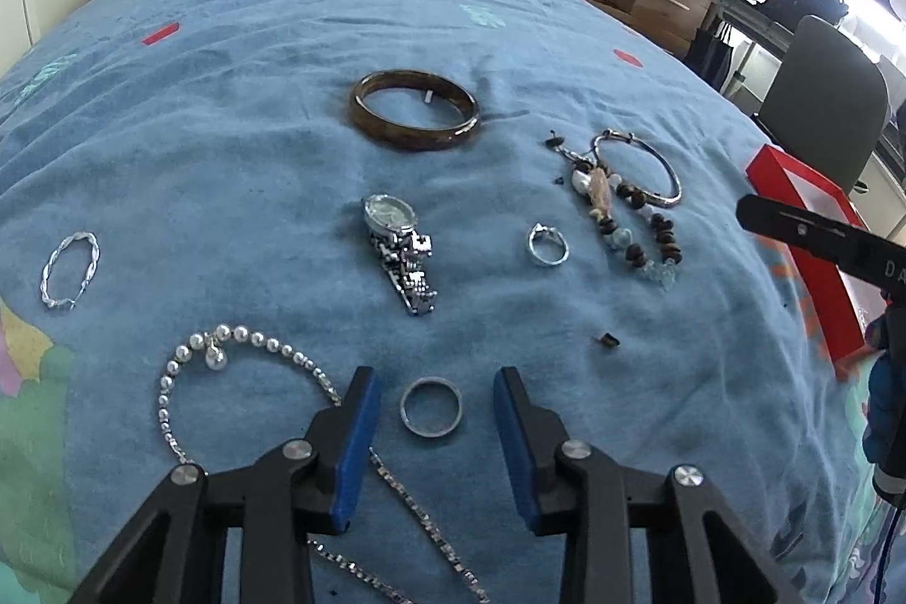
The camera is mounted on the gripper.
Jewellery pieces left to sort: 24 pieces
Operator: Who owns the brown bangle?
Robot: I can't tell from the photo who owns it.
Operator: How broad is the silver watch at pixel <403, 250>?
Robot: 22 mm
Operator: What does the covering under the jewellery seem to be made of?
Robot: It seems to be made of fabric.
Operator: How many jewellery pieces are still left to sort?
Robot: 24 pieces
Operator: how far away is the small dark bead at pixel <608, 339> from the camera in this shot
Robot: 139 mm
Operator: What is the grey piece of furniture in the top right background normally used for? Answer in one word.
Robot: Sitting
